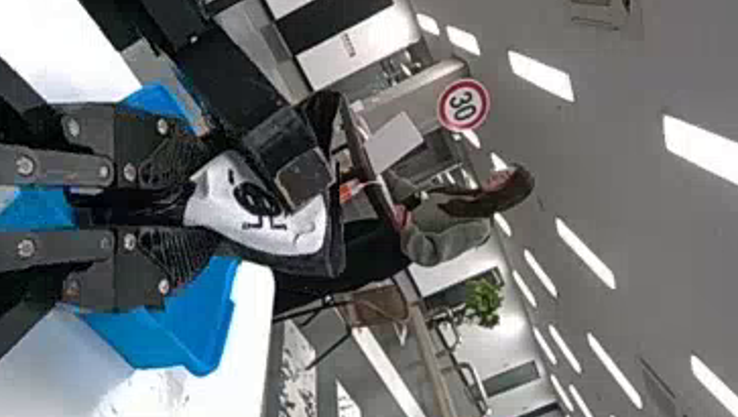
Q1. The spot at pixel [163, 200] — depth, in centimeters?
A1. 16.5 centimeters

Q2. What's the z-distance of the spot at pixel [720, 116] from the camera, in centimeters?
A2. 245.8 centimeters

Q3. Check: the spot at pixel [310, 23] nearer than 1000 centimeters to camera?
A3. yes

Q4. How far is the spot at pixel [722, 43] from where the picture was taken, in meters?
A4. 2.229 meters

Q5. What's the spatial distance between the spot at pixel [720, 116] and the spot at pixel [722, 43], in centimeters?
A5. 42.6 centimeters

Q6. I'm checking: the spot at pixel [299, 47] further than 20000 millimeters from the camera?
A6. no

